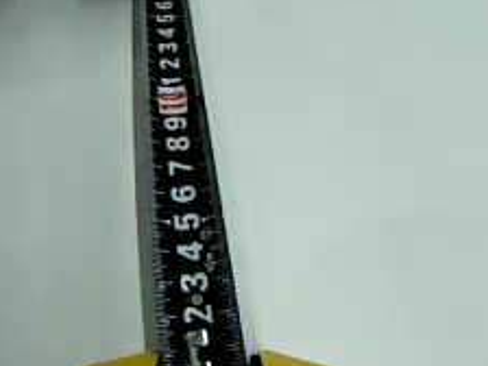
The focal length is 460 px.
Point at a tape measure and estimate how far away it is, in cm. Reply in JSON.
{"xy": [197, 336], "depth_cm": 11.3}
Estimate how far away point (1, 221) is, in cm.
15.2
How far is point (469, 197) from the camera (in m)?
0.17
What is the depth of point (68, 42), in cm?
20.8
